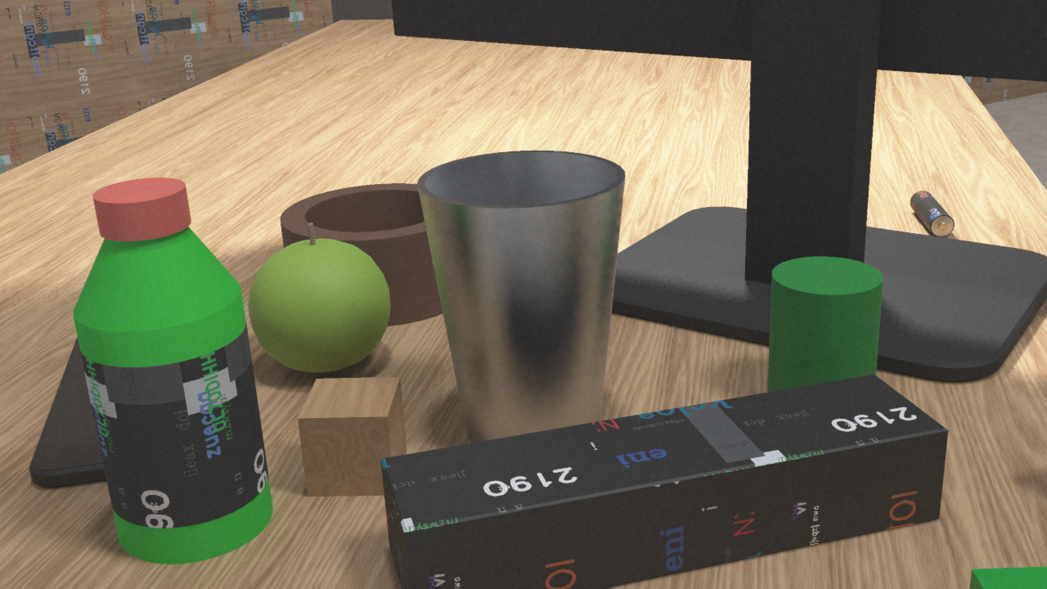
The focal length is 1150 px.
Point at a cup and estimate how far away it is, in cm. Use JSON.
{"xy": [525, 284], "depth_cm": 42.8}
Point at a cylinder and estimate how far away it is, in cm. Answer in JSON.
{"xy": [823, 321], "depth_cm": 47.3}
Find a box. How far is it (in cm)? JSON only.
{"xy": [664, 490], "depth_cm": 37.6}
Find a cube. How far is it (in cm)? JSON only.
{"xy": [350, 434], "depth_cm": 43.6}
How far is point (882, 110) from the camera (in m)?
0.998
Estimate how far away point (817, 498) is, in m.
0.394
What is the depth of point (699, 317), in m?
0.572
